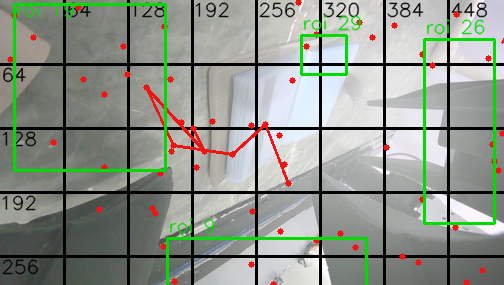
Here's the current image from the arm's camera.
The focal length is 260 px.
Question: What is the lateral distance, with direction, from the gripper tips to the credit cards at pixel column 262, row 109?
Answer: right 1.3 cm

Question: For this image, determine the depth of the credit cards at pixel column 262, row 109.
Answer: 17.2 cm

